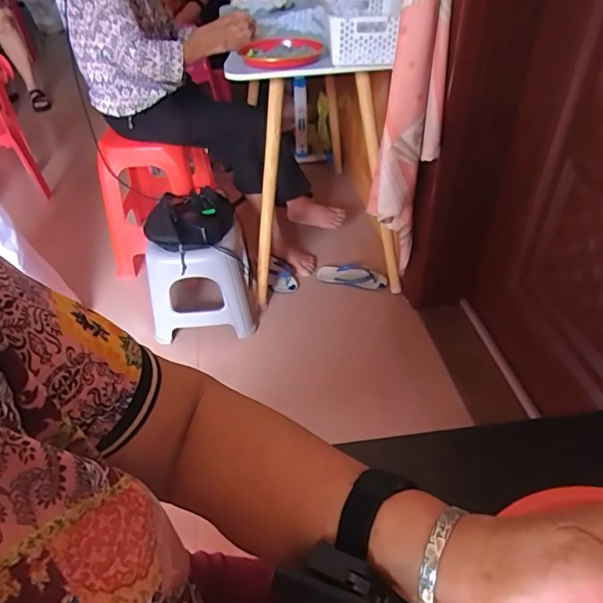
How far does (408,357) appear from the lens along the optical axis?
60.75 inches

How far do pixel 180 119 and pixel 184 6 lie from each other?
80.7 cm

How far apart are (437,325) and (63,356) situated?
1.510m

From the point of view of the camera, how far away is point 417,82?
1.116 meters

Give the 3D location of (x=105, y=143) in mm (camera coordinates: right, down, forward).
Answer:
(-587, -473, 1470)

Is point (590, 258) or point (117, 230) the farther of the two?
point (117, 230)

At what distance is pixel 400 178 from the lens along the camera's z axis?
1.258m

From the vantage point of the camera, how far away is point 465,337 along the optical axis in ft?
5.173

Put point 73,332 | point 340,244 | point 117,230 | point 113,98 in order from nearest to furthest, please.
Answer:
point 73,332 → point 113,98 → point 117,230 → point 340,244

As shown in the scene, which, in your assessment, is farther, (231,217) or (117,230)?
(117,230)

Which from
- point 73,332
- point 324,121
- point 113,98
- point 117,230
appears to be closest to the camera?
point 73,332

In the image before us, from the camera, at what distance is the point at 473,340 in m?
1.553

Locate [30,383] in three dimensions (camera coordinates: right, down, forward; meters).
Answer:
(-0.133, 0.041, 0.243)

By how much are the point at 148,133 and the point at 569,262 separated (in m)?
1.199

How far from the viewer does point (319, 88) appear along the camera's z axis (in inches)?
91.13

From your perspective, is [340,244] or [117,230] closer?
[117,230]

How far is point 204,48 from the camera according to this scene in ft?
4.657

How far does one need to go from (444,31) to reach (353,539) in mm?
1101

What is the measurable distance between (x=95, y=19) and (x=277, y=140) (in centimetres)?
54.5

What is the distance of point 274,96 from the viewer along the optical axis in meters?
1.352

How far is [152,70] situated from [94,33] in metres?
0.175

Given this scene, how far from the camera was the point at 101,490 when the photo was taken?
9.76 inches

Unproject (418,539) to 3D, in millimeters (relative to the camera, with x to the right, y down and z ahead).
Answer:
(59, 120, 248)
